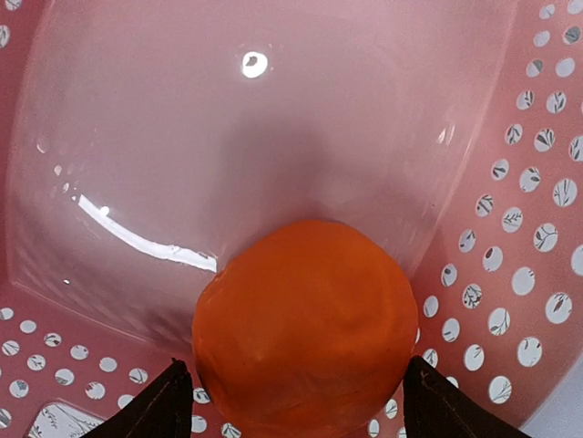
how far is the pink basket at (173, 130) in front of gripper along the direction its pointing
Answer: 4.3 cm.
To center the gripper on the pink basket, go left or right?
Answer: Left.
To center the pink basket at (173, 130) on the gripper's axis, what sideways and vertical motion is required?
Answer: 4.4 cm left / 7.2 cm up.
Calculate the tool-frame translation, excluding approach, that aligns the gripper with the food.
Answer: 0.2 cm right / 2.7 cm up.
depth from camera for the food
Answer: 8.1 cm.
